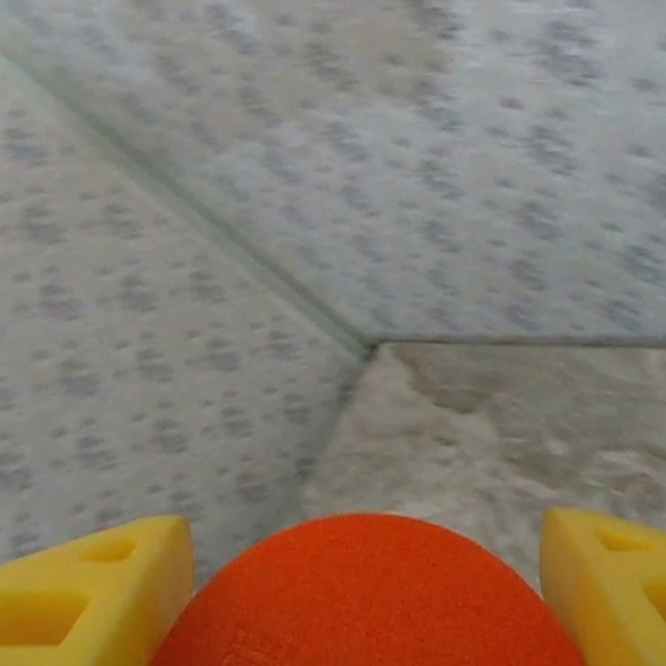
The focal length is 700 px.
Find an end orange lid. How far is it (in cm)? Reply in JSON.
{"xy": [364, 609], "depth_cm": 7.7}
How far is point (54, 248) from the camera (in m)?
0.769
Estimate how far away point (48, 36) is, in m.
0.697
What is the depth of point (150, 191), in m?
0.829
